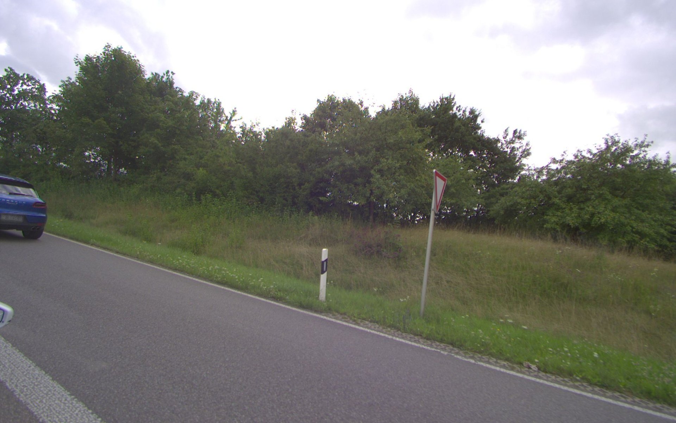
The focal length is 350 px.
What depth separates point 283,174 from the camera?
16333 mm

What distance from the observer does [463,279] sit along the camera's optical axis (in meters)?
10.0

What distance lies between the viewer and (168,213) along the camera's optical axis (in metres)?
18.1

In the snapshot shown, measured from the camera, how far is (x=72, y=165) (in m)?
25.5

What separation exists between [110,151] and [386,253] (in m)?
20.9

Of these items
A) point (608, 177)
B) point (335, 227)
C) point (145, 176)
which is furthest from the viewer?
point (145, 176)

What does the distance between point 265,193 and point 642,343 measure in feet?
48.9

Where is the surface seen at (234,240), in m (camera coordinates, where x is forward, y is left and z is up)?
(12.96, 3.93, -0.69)

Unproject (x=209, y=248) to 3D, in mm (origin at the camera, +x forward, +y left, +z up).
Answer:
(12840, 4809, -973)

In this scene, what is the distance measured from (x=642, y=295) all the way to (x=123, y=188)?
979 inches

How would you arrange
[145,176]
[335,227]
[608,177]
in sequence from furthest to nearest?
[145,176]
[608,177]
[335,227]

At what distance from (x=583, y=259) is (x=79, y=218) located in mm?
22354

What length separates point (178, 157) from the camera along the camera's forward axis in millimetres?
20628

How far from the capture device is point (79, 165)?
2410 centimetres

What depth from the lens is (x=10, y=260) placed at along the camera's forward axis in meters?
6.56

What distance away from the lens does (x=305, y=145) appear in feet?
58.1

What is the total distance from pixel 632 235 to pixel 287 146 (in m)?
16.2

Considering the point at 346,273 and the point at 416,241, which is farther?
the point at 416,241

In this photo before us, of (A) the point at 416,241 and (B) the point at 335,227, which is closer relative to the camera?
(A) the point at 416,241

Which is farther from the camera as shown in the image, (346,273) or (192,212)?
(192,212)

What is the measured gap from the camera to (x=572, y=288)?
9.79 metres

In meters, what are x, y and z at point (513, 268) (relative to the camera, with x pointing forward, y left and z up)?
(10.49, -5.26, -1.38)

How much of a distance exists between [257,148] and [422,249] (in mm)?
10448
